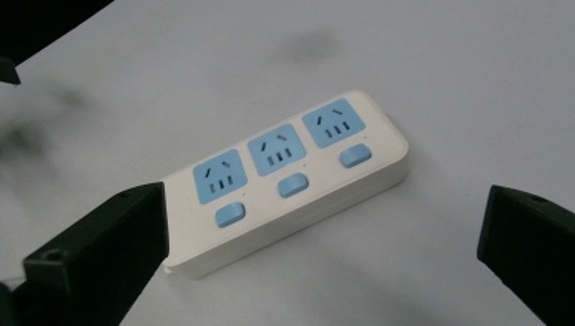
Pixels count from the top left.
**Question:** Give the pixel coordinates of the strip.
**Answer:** 287,180

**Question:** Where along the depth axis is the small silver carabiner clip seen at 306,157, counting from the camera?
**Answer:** Can't see any small silver carabiner clip.

